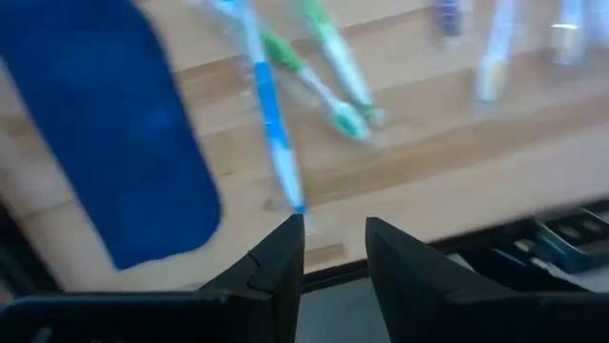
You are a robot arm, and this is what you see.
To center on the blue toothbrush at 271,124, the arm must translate left.
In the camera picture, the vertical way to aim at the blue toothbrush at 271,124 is up.
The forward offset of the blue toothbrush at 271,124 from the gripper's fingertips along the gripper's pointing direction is 0.12 m.
